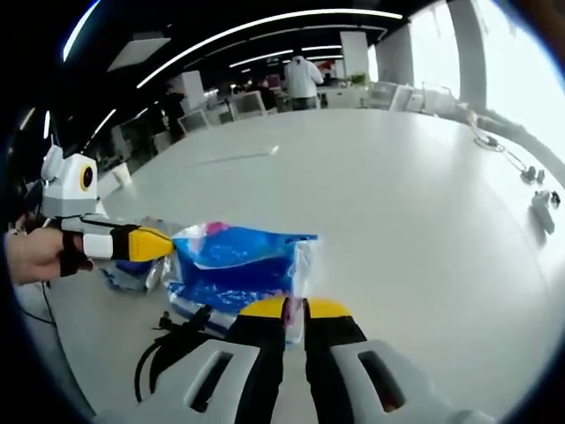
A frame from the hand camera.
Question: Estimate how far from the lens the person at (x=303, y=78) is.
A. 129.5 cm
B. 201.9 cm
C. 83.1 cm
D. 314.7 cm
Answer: B. 201.9 cm

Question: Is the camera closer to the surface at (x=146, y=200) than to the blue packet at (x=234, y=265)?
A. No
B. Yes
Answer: A. No

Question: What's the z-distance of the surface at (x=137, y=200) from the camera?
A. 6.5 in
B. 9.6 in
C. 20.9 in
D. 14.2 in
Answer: D. 14.2 in

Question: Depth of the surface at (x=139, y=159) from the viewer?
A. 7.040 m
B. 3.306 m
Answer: B. 3.306 m

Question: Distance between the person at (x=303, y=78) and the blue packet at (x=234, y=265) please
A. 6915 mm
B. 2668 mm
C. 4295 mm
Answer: B. 2668 mm

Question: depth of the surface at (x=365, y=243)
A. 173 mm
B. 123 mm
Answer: A. 173 mm

